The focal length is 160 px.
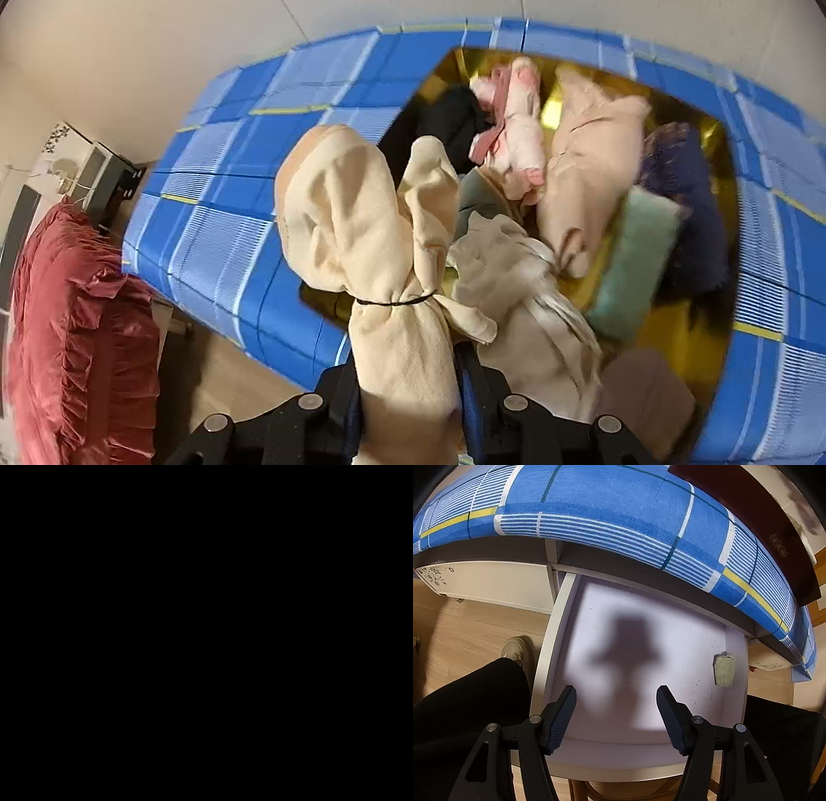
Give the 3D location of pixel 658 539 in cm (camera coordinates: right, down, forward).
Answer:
(2.6, -6.5, 8.0)

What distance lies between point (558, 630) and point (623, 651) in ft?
0.412

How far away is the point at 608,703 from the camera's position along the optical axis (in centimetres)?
26.3

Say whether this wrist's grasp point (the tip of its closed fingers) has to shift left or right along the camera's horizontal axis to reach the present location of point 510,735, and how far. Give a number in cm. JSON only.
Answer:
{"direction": "left", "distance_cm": 5.5}

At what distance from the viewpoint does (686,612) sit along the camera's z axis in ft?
1.127

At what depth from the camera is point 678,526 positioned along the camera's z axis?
0.238ft

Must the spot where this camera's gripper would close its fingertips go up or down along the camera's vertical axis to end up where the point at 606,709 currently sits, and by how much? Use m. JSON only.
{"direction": "down", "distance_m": 0.077}

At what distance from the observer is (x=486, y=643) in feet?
1.150

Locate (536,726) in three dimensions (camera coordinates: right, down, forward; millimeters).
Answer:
(-40, 41, 65)

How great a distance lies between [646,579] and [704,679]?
258 mm

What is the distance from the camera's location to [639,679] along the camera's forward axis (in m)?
0.285

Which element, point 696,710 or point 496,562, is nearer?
point 496,562

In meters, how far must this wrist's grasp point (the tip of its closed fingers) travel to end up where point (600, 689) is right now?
0.143

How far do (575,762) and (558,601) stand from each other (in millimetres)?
224

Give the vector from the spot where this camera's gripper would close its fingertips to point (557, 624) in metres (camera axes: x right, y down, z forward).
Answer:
(-0.079, -0.063, 0.071)

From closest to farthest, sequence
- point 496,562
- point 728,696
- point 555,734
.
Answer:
point 555,734, point 496,562, point 728,696

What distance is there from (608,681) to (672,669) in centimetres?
13.4

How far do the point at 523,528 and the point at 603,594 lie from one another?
9.09 inches

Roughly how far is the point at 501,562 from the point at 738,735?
0.314 meters

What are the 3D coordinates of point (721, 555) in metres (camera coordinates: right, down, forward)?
(0.075, -0.064, 0.081)

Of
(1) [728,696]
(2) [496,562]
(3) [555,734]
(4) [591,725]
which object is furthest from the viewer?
(1) [728,696]

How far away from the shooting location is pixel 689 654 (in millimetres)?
324

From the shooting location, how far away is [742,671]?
29.4 centimetres

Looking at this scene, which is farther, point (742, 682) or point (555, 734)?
point (742, 682)

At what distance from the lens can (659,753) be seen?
227 millimetres

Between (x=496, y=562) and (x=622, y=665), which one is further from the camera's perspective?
(x=622, y=665)

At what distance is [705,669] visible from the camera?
0.329 m
